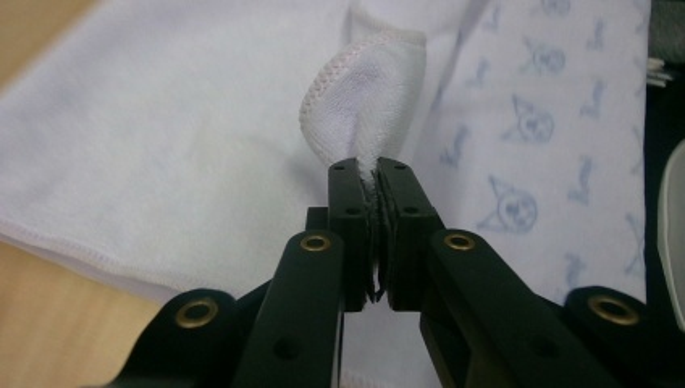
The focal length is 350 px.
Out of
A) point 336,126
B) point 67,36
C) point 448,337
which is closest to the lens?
point 448,337

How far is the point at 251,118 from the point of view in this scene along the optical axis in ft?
0.69

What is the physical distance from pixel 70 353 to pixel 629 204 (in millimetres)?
266

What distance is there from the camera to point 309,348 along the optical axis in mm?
50

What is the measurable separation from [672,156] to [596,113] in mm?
79

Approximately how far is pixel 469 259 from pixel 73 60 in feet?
0.97

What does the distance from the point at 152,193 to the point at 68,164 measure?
0.06 m

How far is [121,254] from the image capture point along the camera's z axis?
17.3cm

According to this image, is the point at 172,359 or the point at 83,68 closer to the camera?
the point at 172,359

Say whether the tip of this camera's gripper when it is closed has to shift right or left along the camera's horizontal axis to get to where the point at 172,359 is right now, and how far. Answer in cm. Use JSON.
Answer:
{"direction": "left", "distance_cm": 3.4}

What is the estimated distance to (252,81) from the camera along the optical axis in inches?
8.86

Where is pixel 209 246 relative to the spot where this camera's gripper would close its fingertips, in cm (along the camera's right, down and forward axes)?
(-7.6, 2.4, 6.1)

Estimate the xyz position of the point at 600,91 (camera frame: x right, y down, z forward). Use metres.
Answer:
(0.147, -0.059, 0.198)

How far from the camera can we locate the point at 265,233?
0.17 m

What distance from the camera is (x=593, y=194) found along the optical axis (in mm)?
172

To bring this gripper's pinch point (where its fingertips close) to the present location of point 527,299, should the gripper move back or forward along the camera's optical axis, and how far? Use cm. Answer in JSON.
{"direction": "back", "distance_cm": 5.4}

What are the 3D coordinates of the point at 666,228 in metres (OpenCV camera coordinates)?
(0.177, 0.019, 0.191)

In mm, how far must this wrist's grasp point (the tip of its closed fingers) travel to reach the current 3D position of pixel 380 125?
28

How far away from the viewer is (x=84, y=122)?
216 millimetres

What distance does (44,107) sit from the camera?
22.4 centimetres

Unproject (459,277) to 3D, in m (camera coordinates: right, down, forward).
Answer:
(0.021, 0.015, 0.063)

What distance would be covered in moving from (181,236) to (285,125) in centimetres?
8.4

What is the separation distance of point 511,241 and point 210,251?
0.14m

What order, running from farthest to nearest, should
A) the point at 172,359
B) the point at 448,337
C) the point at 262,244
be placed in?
the point at 262,244, the point at 448,337, the point at 172,359

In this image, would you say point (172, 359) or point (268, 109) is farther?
point (268, 109)

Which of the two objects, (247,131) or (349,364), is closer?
(349,364)

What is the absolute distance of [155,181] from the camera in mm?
192
